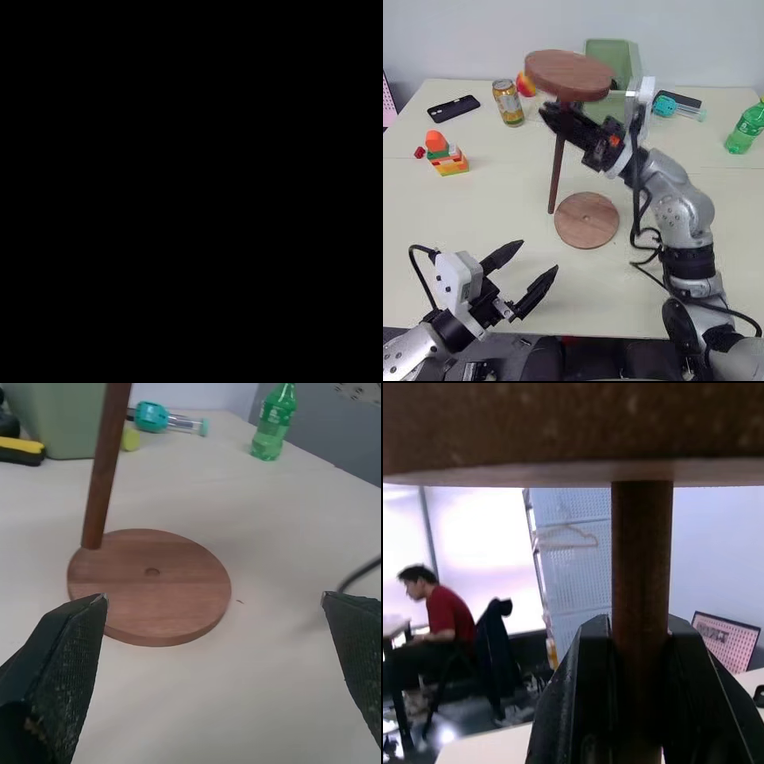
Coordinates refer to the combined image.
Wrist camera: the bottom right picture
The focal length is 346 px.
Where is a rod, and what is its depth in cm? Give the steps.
Location: (641, 645)
Edges: (613, 641), (664, 641)
Size in the image = 664 - 613 = 51 px
Real size: about 1.1 cm
Depth = focal length * real size / size in the image = 346 * 1.1 / 51 = 7.5 cm
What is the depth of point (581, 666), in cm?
6.8
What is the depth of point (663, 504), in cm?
6.8
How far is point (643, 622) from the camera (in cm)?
7.3
